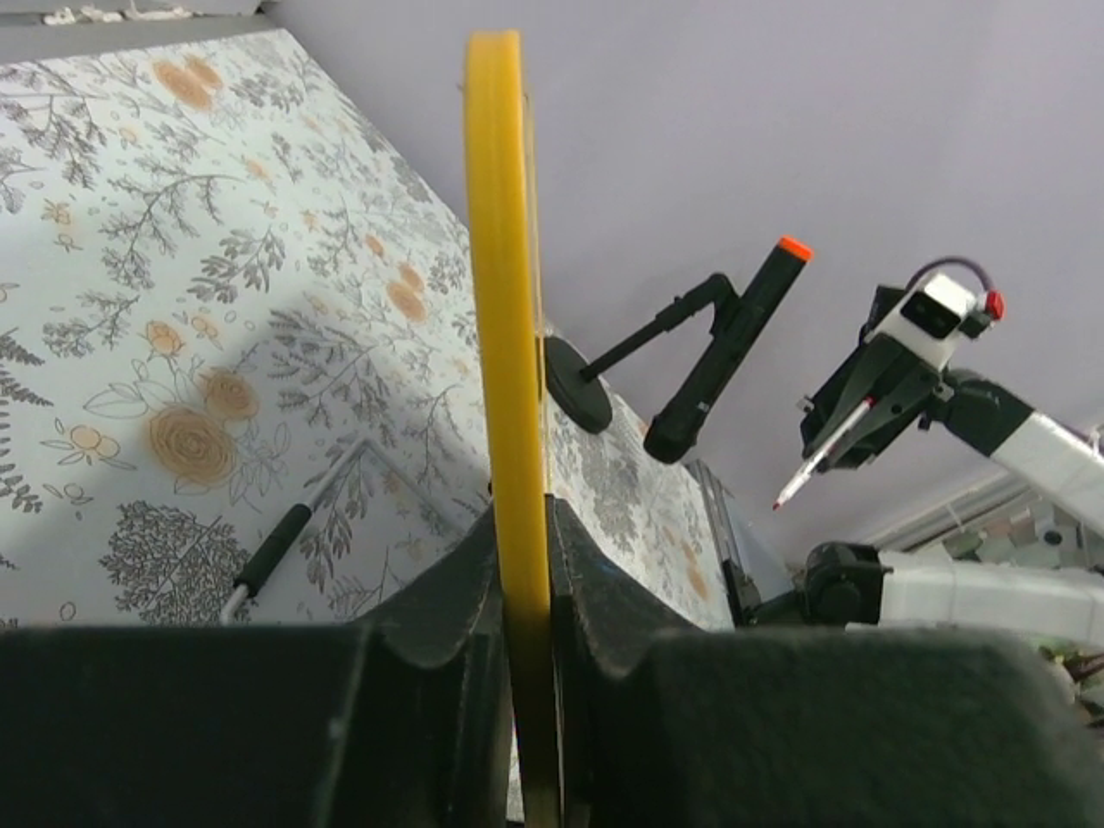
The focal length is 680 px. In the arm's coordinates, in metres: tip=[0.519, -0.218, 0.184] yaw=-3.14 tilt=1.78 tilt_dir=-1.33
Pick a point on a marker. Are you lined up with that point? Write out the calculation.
Marker: at (806, 470)
Spot straight below the gripper: (154, 772)
Gap right in the picture: about 0.294 m
Gap up in the picture: about 0.302 m
Picture right, in the arm's axes = (cos(yaw), sin(yaw)) = (cos(-3.14), sin(-3.14)) = (-1.000, -0.002)
Picture up, in the arm's axes = (-sin(yaw), cos(yaw)) = (0.002, -1.000)
Move = gap right * picture right + gap up * picture up = 0.294 * (-1.000, -0.002) + 0.302 * (0.002, -1.000) = (-0.293, -0.303) m
Goal = tip + move = (0.519, -0.218) + (-0.293, -0.303) = (0.226, -0.521) m
Length of the move = sqrt((-0.293)^2 + (-0.303)^2) = 0.421 m
Lined up (within 0.02 m)? 0.421 >= 0.02, so no
